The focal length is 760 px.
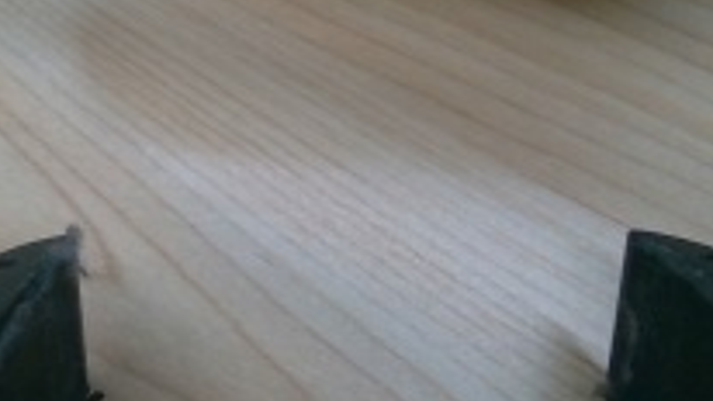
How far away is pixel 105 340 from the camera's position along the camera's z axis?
105 millimetres

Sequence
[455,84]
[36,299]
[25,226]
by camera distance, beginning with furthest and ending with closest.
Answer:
[455,84]
[25,226]
[36,299]

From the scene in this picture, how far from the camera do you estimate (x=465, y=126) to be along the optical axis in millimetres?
131

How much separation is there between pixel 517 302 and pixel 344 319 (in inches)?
1.03

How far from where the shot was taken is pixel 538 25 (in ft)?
0.47

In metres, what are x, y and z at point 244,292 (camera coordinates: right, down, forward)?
(-0.017, 0.014, 0.111)

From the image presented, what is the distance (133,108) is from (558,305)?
7.6 cm

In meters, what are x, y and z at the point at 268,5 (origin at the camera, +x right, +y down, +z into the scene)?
(-0.017, -0.037, 0.142)

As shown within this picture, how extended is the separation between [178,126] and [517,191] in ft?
0.19

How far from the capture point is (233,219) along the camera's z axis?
11.7 cm

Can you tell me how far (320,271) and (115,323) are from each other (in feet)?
0.10

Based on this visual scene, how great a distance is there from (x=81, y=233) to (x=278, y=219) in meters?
0.03

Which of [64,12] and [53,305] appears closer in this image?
[53,305]

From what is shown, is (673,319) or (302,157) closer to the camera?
(673,319)

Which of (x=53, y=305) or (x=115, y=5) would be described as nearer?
(x=53, y=305)

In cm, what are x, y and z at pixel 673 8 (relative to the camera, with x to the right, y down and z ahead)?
(6.0, -3.7, 15.0)

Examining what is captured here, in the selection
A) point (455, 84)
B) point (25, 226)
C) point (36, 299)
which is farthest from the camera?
point (455, 84)

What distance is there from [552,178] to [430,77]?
0.090ft

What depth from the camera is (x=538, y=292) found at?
0.12 metres

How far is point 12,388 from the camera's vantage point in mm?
66

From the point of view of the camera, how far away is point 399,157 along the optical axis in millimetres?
126

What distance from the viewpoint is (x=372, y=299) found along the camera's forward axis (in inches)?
4.43

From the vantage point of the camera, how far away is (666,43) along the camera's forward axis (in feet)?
0.48
